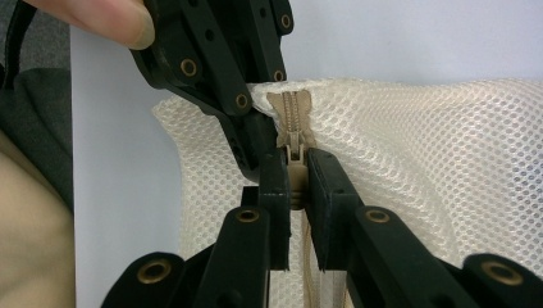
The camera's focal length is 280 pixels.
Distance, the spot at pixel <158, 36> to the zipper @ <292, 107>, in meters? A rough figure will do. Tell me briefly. ~0.05 metres
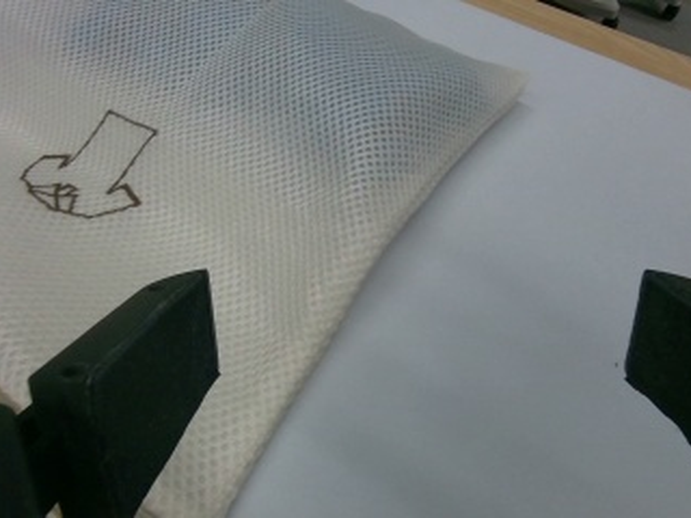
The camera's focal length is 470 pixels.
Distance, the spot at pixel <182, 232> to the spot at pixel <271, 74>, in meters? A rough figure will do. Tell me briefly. ~0.10 metres
